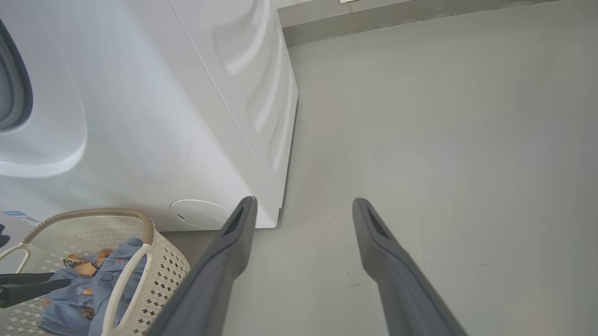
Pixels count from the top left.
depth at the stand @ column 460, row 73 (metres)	not visible
big white front-loading washing machine (x, y)	column 155, row 111
